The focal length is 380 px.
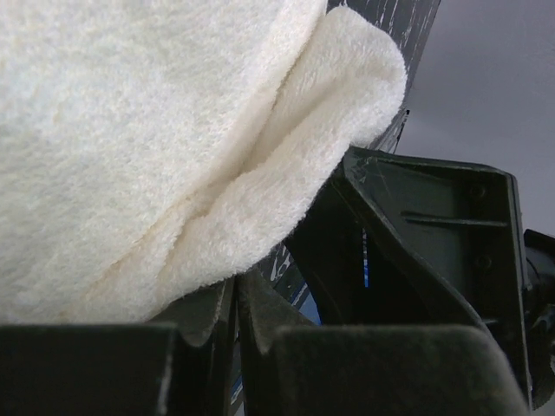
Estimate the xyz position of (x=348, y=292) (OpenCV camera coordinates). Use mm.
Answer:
(35, 43, 193)

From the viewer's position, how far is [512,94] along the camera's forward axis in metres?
0.656

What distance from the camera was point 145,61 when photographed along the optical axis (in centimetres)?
7.6

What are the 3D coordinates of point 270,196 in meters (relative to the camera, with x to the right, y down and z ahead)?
(-0.002, -0.004, 0.116)

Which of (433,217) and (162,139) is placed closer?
(162,139)

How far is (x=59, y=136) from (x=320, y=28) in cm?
11.5

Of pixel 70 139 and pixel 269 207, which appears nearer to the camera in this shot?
pixel 70 139

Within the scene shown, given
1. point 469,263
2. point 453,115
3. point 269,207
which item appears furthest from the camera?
point 453,115

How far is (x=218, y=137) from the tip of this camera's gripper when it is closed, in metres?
0.056

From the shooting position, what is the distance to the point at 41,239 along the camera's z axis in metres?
0.065

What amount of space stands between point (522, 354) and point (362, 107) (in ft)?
0.358

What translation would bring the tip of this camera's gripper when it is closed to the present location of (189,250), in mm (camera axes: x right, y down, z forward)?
(-7, -9, -48)

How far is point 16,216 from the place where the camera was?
0.059 meters

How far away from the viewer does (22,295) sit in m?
0.067

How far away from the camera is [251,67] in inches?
4.31

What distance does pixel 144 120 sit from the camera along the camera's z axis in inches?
3.15

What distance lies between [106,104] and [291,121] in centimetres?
8.2

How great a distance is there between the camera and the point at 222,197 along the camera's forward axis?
11.5cm

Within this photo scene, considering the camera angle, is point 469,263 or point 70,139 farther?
point 469,263

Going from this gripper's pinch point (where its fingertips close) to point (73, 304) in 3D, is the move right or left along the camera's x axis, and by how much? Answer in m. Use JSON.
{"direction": "left", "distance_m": 0.029}

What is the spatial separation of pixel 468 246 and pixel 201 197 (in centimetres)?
11.8

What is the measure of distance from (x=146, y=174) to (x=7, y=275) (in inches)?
1.39

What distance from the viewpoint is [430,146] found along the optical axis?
75.8 cm

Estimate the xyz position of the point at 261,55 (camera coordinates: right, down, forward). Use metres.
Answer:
(-0.005, -0.045, 0.112)

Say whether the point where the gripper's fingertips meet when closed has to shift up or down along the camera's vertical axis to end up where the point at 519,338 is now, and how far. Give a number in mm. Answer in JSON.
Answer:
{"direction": "down", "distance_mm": 29}

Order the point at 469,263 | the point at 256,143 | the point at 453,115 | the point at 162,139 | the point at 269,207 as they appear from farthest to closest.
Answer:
the point at 453,115
the point at 469,263
the point at 256,143
the point at 269,207
the point at 162,139
